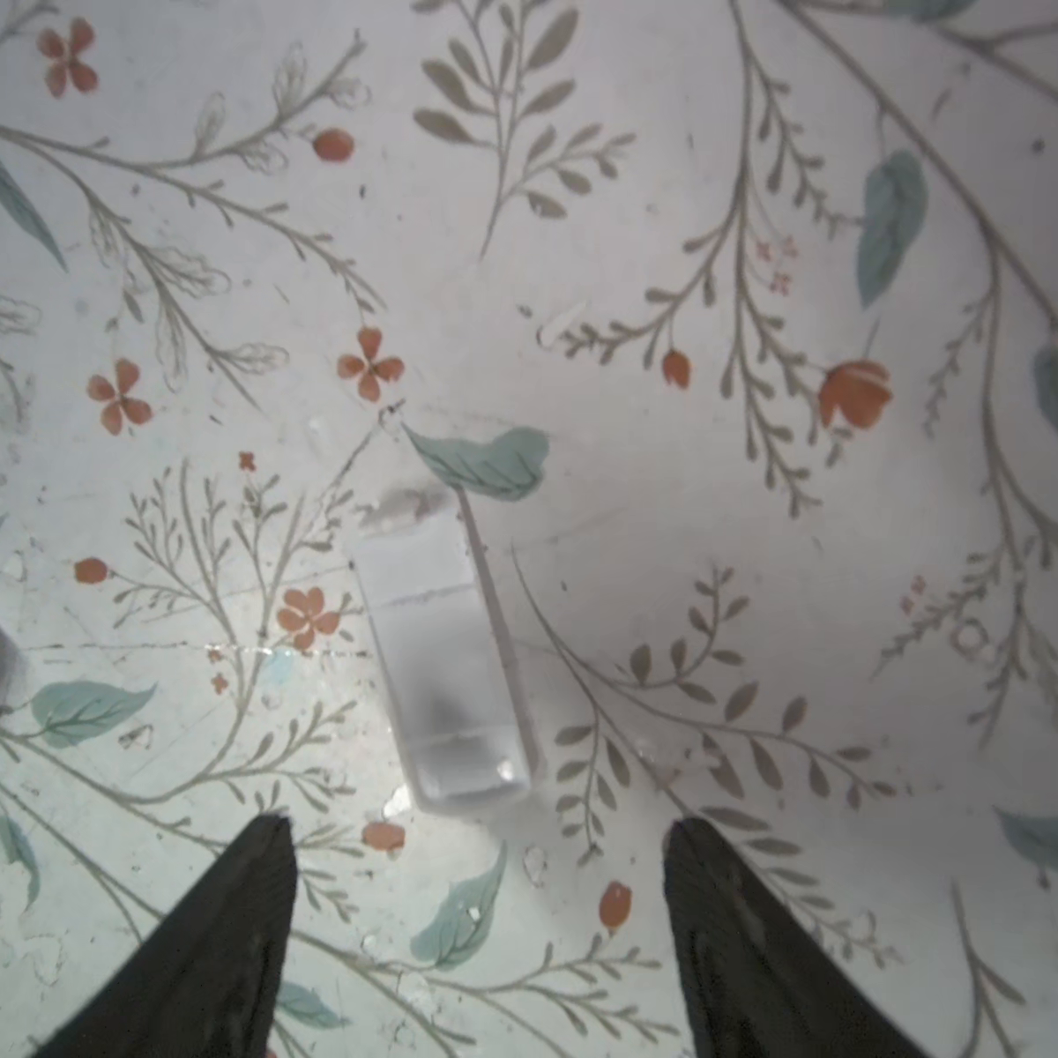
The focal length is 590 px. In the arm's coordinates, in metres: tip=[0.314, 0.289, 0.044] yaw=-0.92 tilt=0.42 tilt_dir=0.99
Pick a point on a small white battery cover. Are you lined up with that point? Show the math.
Small white battery cover: at (443, 641)
Where the gripper would land: (493, 768)
Offset right in the image: about -0.010 m
Offset up in the image: about 0.025 m
Image right, in the arm's axes = (cos(yaw), sin(yaw)) = (cos(-0.92), sin(-0.92)) = (0.606, -0.796)
Image up, in the arm's axes = (-sin(yaw), cos(yaw)) = (0.796, 0.606)
Move = offset right * image right + offset up * image up = -0.010 * (0.606, -0.796) + 0.025 * (0.796, 0.606) = (0.014, 0.023) m
Target = tip + move = (0.314, 0.289) + (0.014, 0.023) = (0.328, 0.312) m
Distance to move = sqrt(0.014^2 + 0.023^2) = 0.027 m
Lined up (within 0.02 m)? 0.027 >= 0.02, so no
